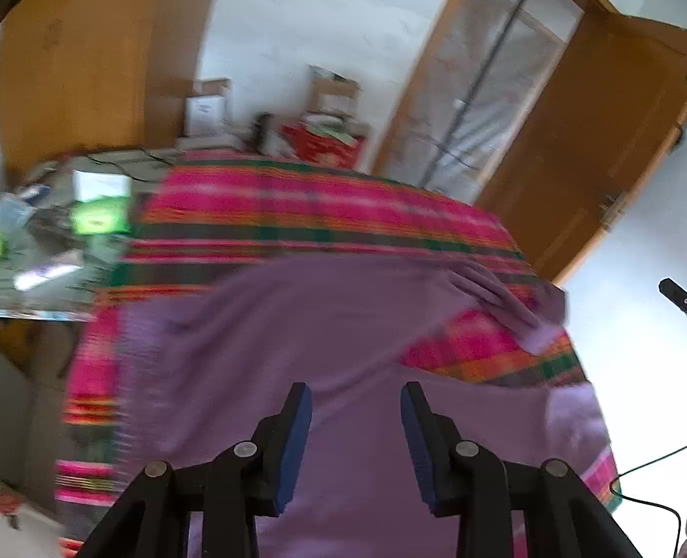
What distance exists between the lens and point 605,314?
1033 millimetres

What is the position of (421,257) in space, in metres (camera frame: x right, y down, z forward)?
(0.121, -0.035, 0.468)

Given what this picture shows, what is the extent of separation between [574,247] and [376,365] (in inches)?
45.58

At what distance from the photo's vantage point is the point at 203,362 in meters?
0.263

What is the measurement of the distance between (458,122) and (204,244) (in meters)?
1.761

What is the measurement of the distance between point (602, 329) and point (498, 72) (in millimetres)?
1507

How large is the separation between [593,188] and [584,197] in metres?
0.065

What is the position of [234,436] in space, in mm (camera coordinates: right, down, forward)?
(-98, 136, 232)

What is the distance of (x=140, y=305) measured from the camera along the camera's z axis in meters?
0.285

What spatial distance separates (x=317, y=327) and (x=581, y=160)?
141.5cm

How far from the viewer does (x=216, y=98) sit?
3.554 ft

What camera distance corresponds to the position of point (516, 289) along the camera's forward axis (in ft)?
1.698

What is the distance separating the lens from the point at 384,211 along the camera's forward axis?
54.9 centimetres

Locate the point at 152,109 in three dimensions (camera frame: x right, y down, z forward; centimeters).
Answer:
(-65.5, -60.0, 78.7)

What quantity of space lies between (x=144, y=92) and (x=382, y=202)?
2.762 ft

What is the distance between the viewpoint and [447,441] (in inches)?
3.07

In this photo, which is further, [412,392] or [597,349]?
[597,349]

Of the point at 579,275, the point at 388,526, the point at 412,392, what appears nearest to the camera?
the point at 412,392

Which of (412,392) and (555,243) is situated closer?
(412,392)

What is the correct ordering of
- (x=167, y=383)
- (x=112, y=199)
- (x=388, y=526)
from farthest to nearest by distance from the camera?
1. (x=112, y=199)
2. (x=167, y=383)
3. (x=388, y=526)

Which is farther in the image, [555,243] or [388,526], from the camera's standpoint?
[555,243]

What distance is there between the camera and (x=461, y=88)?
1.429 meters

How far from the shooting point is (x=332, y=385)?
29.0 cm
